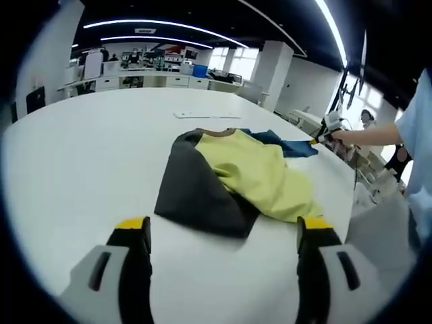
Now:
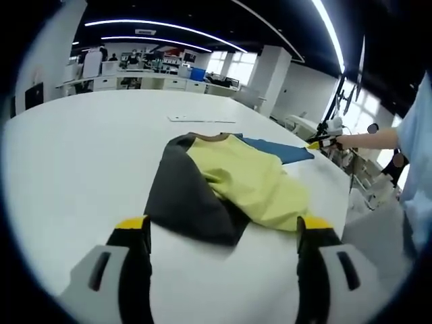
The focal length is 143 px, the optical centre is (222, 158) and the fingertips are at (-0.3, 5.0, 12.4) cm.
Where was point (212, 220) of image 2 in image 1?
[223, 213]
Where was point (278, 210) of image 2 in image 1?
[286, 203]
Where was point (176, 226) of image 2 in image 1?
[187, 220]
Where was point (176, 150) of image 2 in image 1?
[184, 146]
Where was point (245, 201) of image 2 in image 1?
[254, 194]
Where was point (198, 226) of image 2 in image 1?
[208, 219]
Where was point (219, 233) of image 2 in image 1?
[229, 226]
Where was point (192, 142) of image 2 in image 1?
[200, 138]
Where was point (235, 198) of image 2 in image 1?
[244, 192]
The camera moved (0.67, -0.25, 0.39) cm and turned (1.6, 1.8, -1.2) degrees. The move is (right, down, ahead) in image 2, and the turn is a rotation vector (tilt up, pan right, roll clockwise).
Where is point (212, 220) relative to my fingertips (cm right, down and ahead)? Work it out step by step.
Same point in image 1: (223, 213)
Lens distortion: small
Without the rotation = (223, 213) rotated by (-1.6, -1.8, 1.2) degrees = (217, 218)
Disparity in x = 217 - 212 = 5 px, too small to triangulate
Estimated depth ~ 16.3 cm
Right of the camera ~ -1.1 cm
Down from the camera ~ 7.6 cm
Offset = (right, down, depth) - fingertips = (-1.1, 7.6, 16.3) - (-0.3, 5.0, 12.4) = (-0.8, 2.6, 3.9) cm
Between the fingers? no
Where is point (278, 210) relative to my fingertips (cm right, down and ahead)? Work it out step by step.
Same point in image 1: (286, 203)
Lens distortion: too large to triangulate
Estimated depth ~ 20.7 cm
Right of the camera ~ 9.1 cm
Down from the camera ~ 8.5 cm
Offset = (right, down, depth) - fingertips = (9.1, 8.5, 20.7) - (-0.3, 5.0, 12.4) = (9.4, 3.5, 8.3) cm
Between the fingers? no
